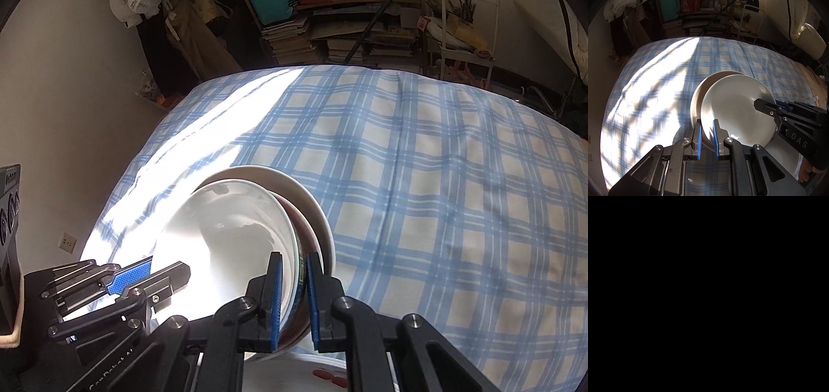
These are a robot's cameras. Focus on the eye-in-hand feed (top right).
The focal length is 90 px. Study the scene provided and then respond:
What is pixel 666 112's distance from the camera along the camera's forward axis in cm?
18.4

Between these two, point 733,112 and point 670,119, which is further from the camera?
point 670,119

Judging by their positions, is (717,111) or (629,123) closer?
(717,111)

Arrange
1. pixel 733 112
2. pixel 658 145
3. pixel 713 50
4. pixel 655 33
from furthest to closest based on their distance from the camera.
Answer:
1. pixel 655 33
2. pixel 713 50
3. pixel 733 112
4. pixel 658 145

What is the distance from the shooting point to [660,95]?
198 mm

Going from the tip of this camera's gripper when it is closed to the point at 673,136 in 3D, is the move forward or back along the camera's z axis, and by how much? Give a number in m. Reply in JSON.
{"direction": "forward", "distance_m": 0.035}

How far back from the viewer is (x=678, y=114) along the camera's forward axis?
18.4 cm

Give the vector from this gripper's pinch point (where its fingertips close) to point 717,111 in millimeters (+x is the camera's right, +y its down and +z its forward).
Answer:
(15, -17, 1)

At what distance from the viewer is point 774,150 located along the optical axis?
0.15 metres

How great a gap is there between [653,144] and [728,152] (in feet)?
0.54

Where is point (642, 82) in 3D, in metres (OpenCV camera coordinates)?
(-0.185, -0.045, 0.215)

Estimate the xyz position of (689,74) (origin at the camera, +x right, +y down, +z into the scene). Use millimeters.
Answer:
(-45, -61, 229)

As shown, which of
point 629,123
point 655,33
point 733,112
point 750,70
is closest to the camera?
point 733,112

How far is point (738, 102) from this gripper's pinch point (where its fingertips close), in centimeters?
6.1

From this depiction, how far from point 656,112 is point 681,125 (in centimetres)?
6.6

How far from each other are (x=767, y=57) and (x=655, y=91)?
0.39 m

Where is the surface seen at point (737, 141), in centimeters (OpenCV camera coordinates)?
(2.7, 3.8, 7.4)

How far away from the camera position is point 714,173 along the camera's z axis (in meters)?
0.14

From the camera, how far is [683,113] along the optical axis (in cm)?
18.6

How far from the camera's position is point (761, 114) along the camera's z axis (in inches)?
5.10

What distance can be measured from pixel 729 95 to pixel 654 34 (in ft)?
3.38

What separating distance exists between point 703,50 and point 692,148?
0.28 meters

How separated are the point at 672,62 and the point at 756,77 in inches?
9.72

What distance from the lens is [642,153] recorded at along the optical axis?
14.0 cm

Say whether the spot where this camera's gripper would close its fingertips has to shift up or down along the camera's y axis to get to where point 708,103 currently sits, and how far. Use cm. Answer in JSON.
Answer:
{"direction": "up", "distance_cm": 2.9}

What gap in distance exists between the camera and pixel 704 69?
23.5 centimetres

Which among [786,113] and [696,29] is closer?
[786,113]
